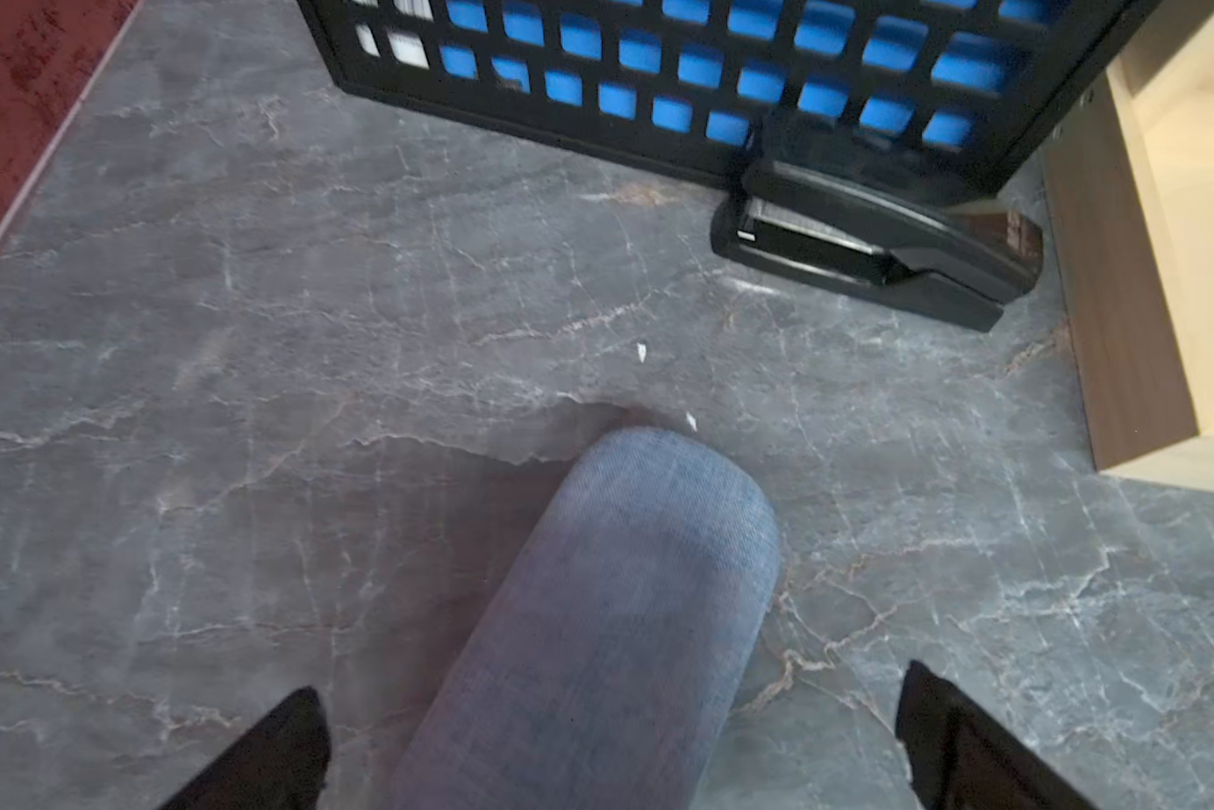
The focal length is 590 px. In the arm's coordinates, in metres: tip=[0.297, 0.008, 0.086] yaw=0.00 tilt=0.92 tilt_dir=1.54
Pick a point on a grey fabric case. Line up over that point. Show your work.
Grey fabric case: pixel (586, 656)
Spot straight below the gripper: (614, 705)
Error right in the picture ~ -0.006 m
Error up in the picture ~ 0.010 m
Picture right, in the arm's axes = (cos(yaw), sin(yaw)) = (cos(0.00), sin(0.00)) = (1.000, 0.000)
Picture up, in the arm's axes = (-sin(yaw), cos(yaw)) = (0.000, 1.000)
Move = error right * picture right + error up * picture up = -0.006 * (1.000, 0.000) + 0.010 * (0.000, 1.000) = (-0.006, 0.010) m
Target = tip + move = (0.297, 0.008) + (-0.006, 0.010) = (0.291, 0.018) m
Distance to move = sqrt((-0.006)**2 + 0.010**2) = 0.012 m
Lined up already (within 0.02 m)? 0.012 < 0.02, so yes
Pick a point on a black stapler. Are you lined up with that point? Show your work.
Black stapler: pixel (878, 256)
Spot straight below the gripper: (614, 705)
Error right in the picture ~ 0.092 m
Error up in the picture ~ 0.129 m
Picture right, in the arm's axes = (cos(yaw), sin(yaw)) = (cos(0.00), sin(0.00)) = (1.000, 0.000)
Picture up, in the arm's axes = (-sin(yaw), cos(yaw)) = (0.000, 1.000)
Move = error right * picture right + error up * picture up = 0.092 * (1.000, 0.000) + 0.129 * (0.000, 1.000) = (0.092, 0.129) m
Target = tip + move = (0.297, 0.008) + (0.092, 0.129) = (0.389, 0.137) m
Distance to move = sqrt(0.092**2 + 0.129**2) = 0.158 m
Lined up (within 0.02 m)? 0.158 >= 0.02, so no
